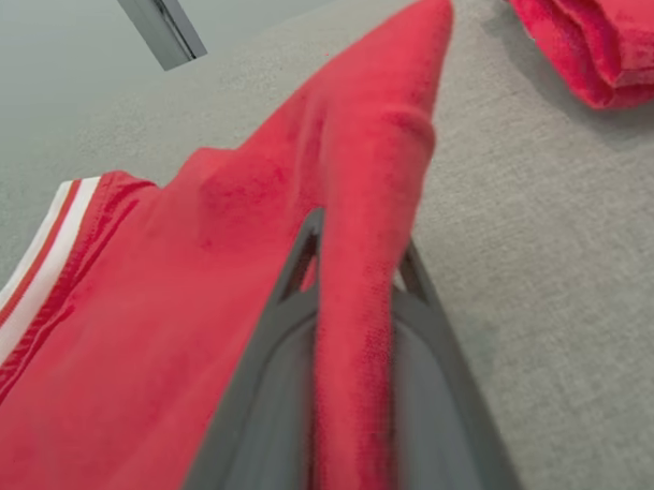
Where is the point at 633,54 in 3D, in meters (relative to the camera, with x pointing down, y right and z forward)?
(-0.063, 0.101, 0.163)

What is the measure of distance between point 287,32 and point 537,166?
0.243 metres

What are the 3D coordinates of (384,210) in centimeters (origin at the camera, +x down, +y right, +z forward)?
(-0.6, 0.9, 8.4)

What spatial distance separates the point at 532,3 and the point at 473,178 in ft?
0.277

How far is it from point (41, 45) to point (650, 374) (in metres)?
0.742

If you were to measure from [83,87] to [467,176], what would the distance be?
652 millimetres

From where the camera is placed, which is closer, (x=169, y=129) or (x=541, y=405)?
(x=541, y=405)

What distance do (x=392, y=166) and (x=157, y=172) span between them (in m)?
0.223

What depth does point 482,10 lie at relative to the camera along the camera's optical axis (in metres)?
0.290

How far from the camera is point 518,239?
0.180m

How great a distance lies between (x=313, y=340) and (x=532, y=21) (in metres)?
0.193

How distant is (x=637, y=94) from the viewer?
181 millimetres

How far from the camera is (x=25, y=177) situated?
1.143 ft

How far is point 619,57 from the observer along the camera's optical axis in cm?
17.2

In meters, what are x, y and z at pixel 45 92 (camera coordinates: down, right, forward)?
(-0.203, -0.373, 0.703)

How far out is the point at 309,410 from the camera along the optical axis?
0.071 m

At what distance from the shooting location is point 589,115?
0.673 ft

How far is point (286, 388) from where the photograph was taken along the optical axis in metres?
0.071

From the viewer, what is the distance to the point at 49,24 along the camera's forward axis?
2.114ft
